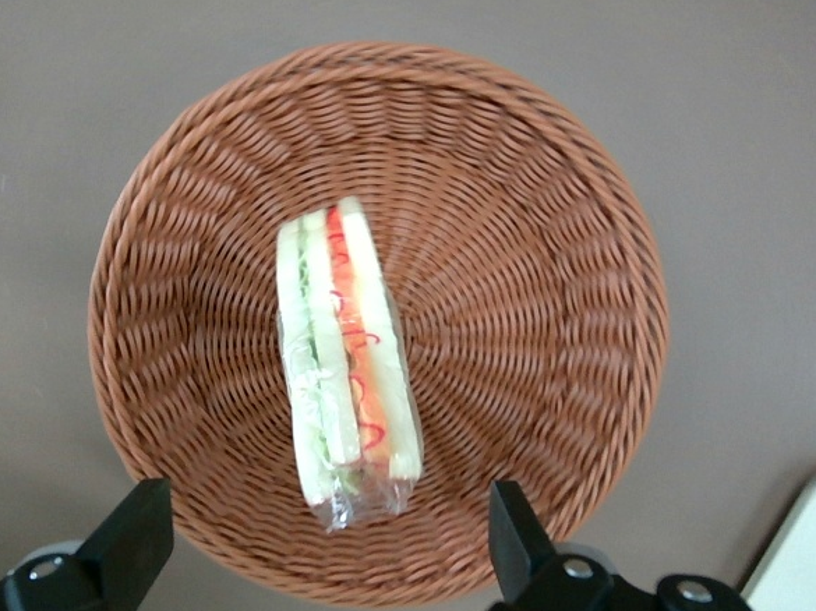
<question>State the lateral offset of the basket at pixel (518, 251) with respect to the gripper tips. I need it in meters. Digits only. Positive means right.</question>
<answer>+0.095</answer>
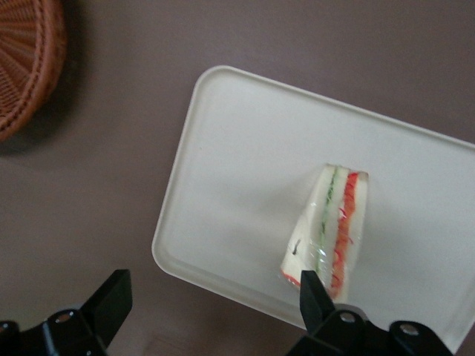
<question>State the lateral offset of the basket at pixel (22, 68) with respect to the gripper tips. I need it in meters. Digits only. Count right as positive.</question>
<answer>-0.256</answer>
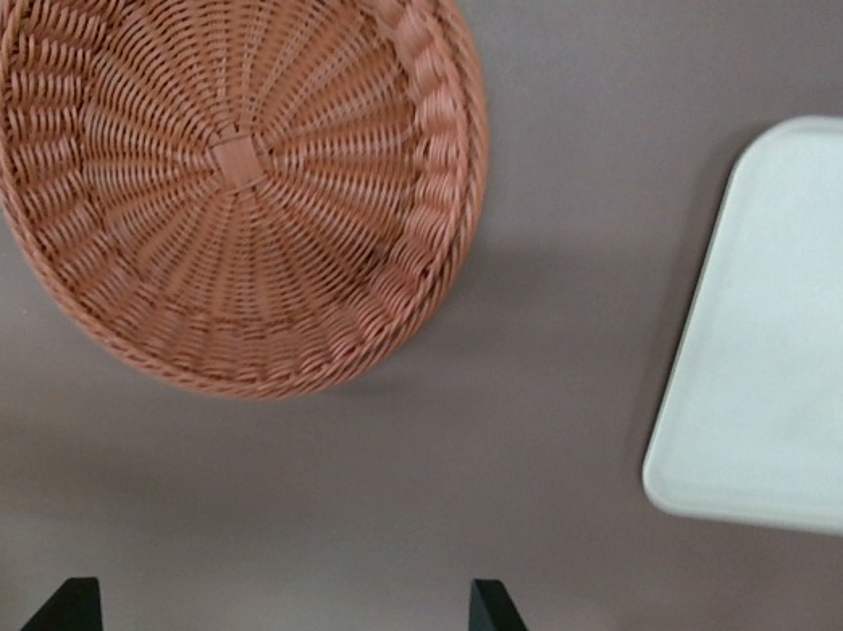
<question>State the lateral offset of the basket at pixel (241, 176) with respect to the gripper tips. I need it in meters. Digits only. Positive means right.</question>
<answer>-0.048</answer>
